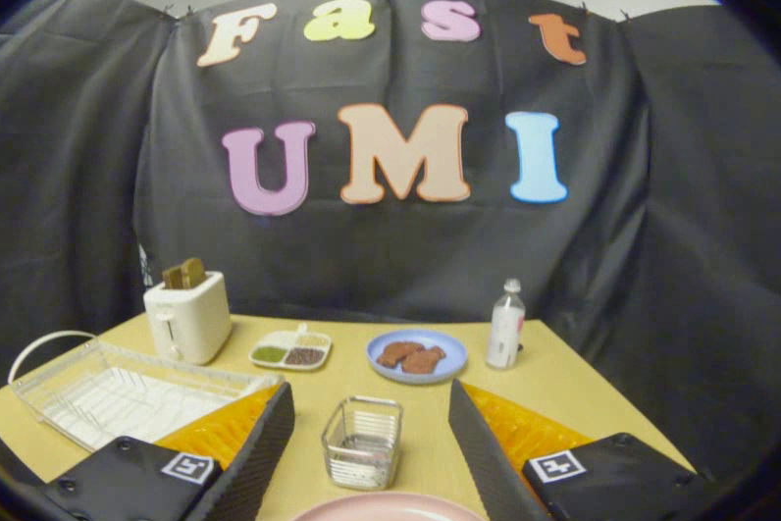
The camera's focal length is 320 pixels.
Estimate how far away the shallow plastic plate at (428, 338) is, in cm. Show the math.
True size ≈ 20.3 cm
Edge pixels: (367, 356), (466, 356)
Size in the image = 466 − 367 = 99 px
Distance = focal length × true size / size in the image = 320 × 20.3 / 99 = 65.6 cm
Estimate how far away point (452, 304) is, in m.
0.89
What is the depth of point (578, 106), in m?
0.72
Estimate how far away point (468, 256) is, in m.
0.87
